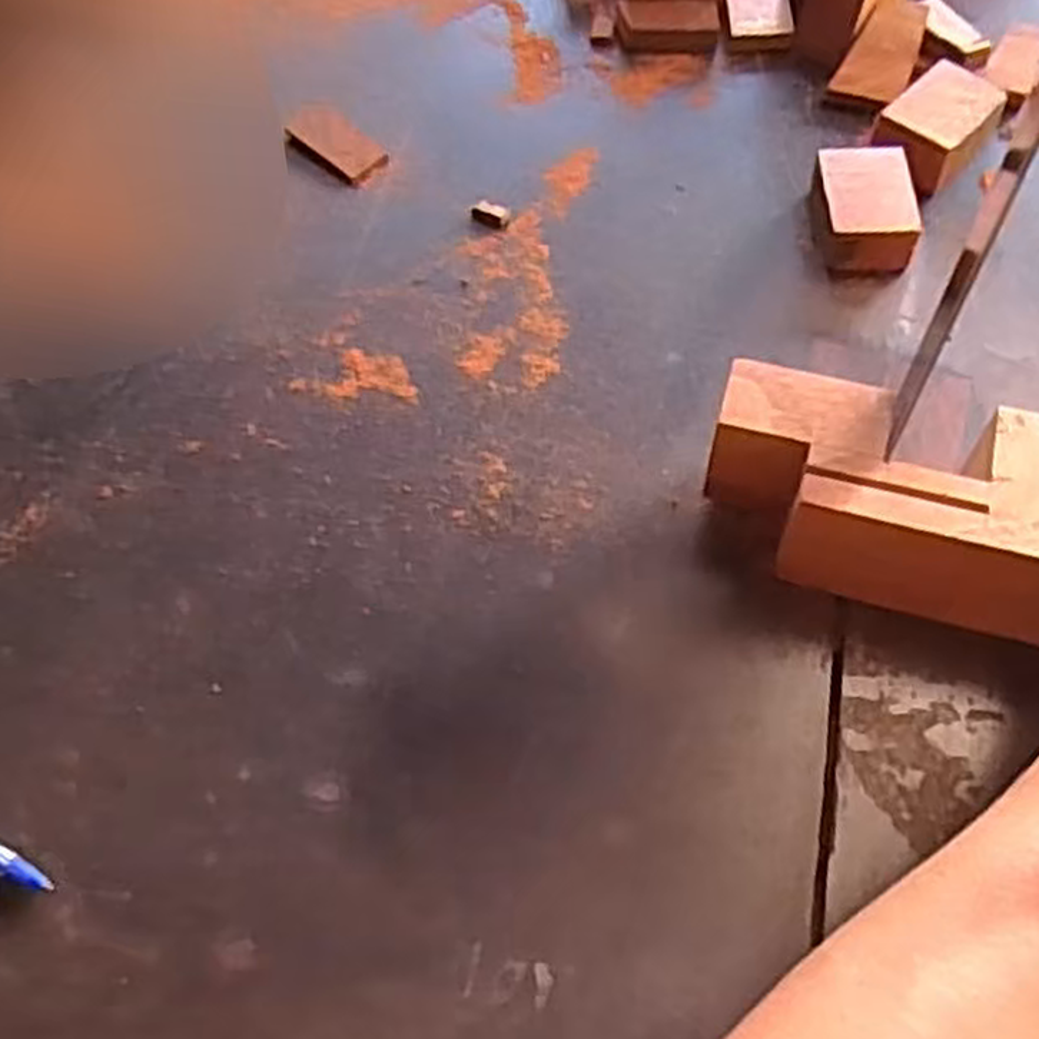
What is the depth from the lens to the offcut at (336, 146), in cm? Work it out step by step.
Edges: (294, 113), (374, 172)
Real size parallel to the image plane ≈ 4.6 cm
Apparent size = √((374 − 294)² + (172 − 113)²) = 99 px
Focal length ≈ 1060 px
Distance = focal length × real size / apparent size = 1060 × 4.6 / 99 = 49.3 cm
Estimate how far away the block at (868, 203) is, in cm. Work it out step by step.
Edges: (866, 146), (866, 275)
Real size parallel to the image plane ≈ 5.4 cm
Apparent size = 275 − 146 = 129 px
Distance = focal length × real size / apparent size = 1060 × 5.4 / 129 = 44.4 cm
